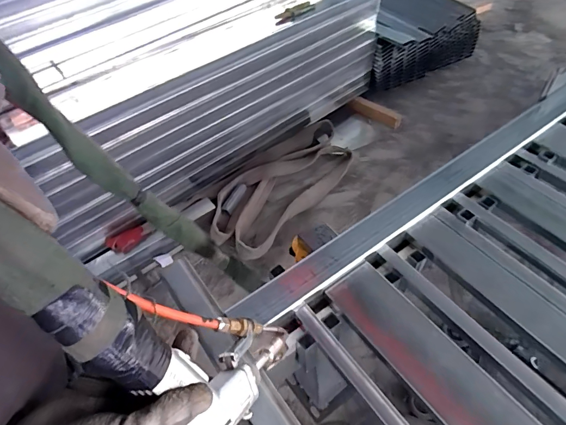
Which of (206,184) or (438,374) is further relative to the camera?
(206,184)

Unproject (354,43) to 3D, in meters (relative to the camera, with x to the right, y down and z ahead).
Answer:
(0.362, -0.866, 1.987)

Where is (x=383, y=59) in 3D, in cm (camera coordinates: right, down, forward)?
(54.6, -83.4, 212.2)

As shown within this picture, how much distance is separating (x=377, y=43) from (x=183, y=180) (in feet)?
4.145

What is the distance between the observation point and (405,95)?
228.7 cm

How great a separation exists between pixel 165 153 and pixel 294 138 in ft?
2.324

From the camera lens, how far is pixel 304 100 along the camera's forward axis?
2.020 m

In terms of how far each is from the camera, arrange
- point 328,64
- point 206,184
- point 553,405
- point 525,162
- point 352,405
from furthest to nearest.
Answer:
point 328,64 > point 206,184 > point 352,405 > point 525,162 > point 553,405

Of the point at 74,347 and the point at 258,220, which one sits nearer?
the point at 74,347

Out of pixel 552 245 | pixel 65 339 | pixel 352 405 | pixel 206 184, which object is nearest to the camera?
pixel 65 339

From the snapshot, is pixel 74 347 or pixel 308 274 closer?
pixel 74 347

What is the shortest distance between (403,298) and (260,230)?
4.122ft

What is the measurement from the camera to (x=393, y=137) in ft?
6.936

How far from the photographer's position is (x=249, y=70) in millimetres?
1692

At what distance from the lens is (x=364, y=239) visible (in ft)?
1.882

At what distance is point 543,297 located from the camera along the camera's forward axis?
0.520 metres

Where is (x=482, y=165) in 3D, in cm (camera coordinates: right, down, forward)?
(33.2, -7.9, 65.3)

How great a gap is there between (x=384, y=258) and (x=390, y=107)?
6.230 ft

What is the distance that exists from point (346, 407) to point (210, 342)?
963 mm

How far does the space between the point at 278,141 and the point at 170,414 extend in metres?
1.817

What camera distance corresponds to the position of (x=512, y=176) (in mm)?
672

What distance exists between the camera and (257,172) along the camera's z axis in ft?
6.061

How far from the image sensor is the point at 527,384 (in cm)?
45.1
